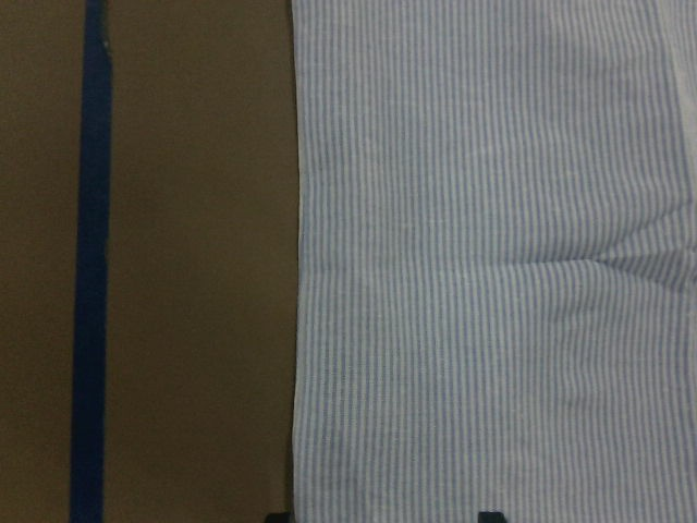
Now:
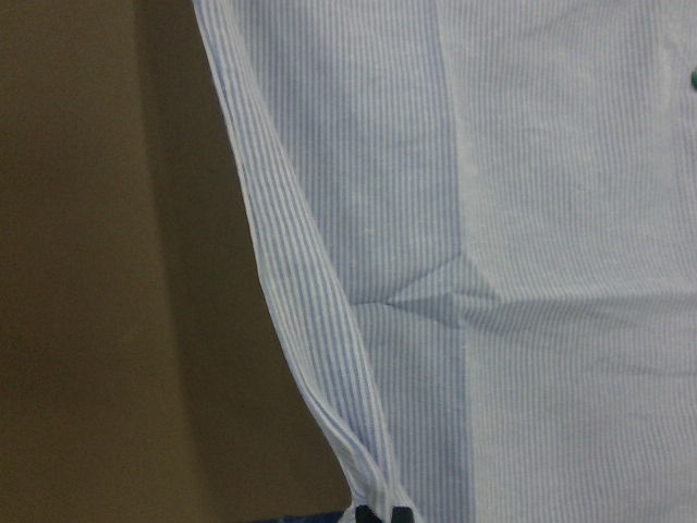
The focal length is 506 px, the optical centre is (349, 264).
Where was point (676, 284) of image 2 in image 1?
out of view
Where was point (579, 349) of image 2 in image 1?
out of view
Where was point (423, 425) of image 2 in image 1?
[641, 408]
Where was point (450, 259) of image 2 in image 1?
[677, 208]
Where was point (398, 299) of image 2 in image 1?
[612, 255]
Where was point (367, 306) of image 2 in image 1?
[574, 263]
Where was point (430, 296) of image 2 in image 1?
[654, 253]
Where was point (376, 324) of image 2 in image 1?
[583, 285]
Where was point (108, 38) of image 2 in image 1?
out of view
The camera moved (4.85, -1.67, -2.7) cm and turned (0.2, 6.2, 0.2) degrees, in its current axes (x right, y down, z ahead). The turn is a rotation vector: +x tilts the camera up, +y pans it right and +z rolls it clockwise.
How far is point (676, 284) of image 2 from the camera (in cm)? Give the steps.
Same point in image 1: out of view, so can't triangulate
Estimated depth ≈ 23.1 cm
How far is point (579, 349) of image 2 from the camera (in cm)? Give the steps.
Same point in image 1: out of view, so can't triangulate
Estimated depth ≈ 22.0 cm
